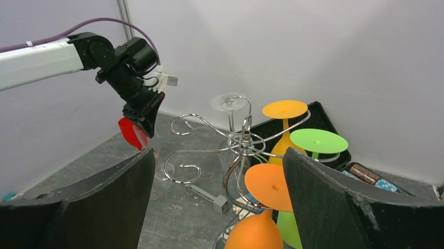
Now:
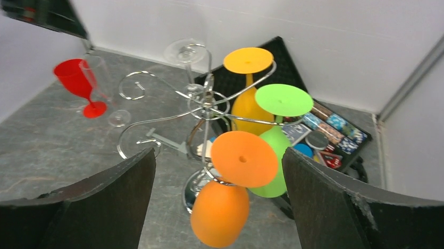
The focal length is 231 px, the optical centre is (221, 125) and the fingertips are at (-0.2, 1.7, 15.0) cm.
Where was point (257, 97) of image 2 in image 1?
[292, 138]
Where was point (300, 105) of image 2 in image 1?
[334, 145]
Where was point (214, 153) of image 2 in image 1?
[248, 179]
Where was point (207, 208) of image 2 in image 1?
[239, 244]
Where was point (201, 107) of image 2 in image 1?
[239, 145]
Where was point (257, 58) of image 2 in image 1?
[293, 108]
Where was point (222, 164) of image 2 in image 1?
[256, 190]
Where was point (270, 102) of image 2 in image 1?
[304, 142]
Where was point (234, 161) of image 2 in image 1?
[267, 188]
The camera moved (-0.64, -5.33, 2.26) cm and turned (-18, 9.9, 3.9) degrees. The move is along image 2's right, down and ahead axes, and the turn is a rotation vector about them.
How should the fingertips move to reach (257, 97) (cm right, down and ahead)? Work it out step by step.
Match in image 1: (292, 138)
Lens distortion: small
Corrected for the turn = (292, 138) rotated by (18, -9.9, -3.9) degrees = (250, 61)
Disparity in y = 61 − 97 = -36 px
Pixels from centre = 61 − 125 = -64 px
Depth = (focal length × move down − pixels from centre × move ahead) / disparity = (231 × (-5.33) − (-64) × 2.26) / (-36) = (-1231.23 − (-144.64)) / (-36) = -1086.59 / (-36) = 30.2 cm
Right of the camera = (x − centre x) × depth / focal length = (257 − 221) × 30.2 / 231 = 4.7 cm
Down from the camera = (y − centre y) × depth / focal length = (97 − 125) × 30.2 / 231 = -3.7 cm
From the fingertips = (right, down, depth) − fingertips = (4.7, -3.7, 30.2) − (-0.2, 1.7, 15.0) = (4.9, -5.4, 15.2) cm
Between the fingers? no
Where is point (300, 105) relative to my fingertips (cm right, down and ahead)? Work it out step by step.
Match in image 1: (334, 145)
Lens distortion: small
Corrected for the turn = (334, 145) rotated by (18, -9.9, -3.9) degrees = (289, 66)
Disparity in y = 66 − 105 = -39 px
Pixels from centre = 66 − 125 = -59 px
Depth = (focal length × move down − pixels from centre × move ahead) / disparity = (231 × (-5.33) − (-59) × 2.26) / (-39) = (-1231.23 − (-133.34)) / (-39) = -1097.89 / (-39) = 28.2 cm
Right of the camera = (x − centre x) × depth / focal length = (300 − 221) × 28.2 / 231 = 9.6 cm
Down from the camera = (y − centre y) × depth / focal length = (105 − 125) × 28.2 / 231 = -2.4 cm
From the fingertips = (right, down, depth) − fingertips = (9.6, -2.4, 28.2) − (-0.2, 1.7, 15.0) = (9.8, -4.1, 13.2) cm
Between the fingers? no
